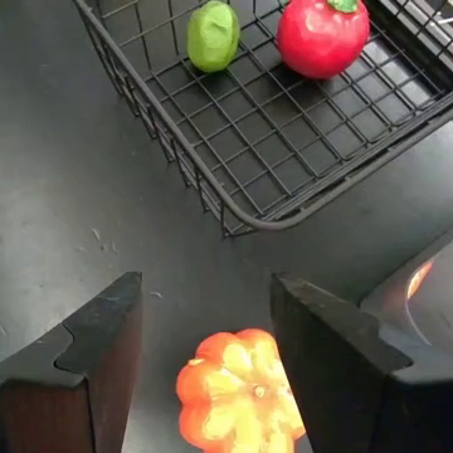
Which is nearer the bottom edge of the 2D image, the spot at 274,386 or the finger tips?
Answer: the spot at 274,386
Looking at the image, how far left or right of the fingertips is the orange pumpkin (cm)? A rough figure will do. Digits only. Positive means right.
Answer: 2
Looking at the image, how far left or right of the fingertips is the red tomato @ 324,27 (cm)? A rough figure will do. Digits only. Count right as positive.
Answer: 10
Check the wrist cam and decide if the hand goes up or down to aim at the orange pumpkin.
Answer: down
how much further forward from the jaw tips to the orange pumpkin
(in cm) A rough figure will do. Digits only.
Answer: 8
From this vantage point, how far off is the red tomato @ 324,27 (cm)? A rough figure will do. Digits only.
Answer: 30
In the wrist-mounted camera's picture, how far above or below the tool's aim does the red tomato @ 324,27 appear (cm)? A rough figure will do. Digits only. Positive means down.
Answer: -9
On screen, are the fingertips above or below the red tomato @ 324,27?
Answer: below
